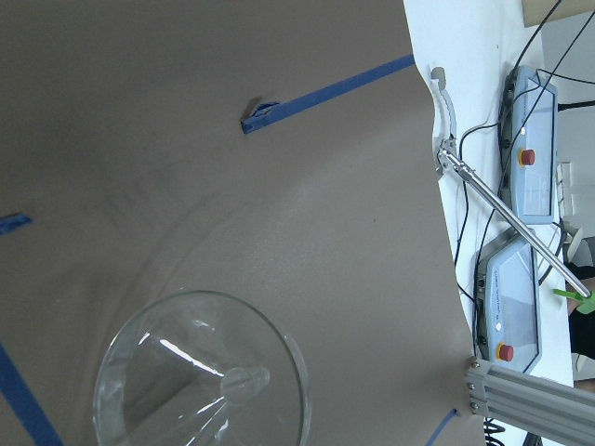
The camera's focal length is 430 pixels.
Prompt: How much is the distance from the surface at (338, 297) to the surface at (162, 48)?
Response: 226 millimetres.

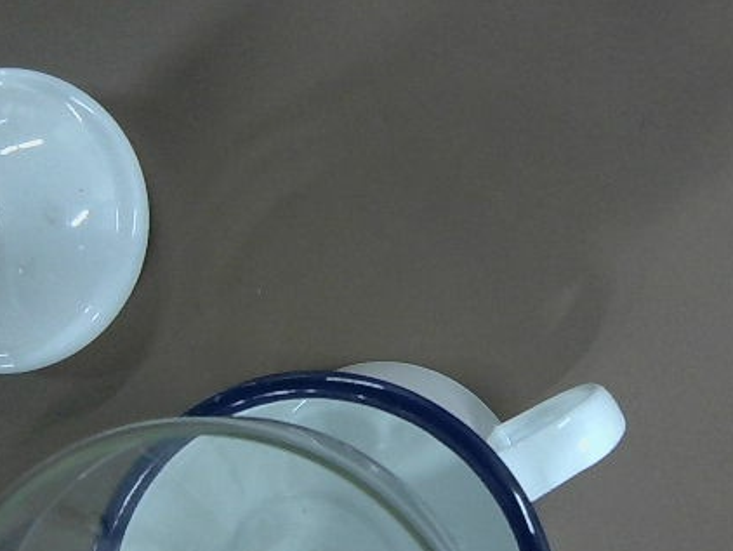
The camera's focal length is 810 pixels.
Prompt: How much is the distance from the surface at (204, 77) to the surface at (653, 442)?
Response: 201 millimetres.

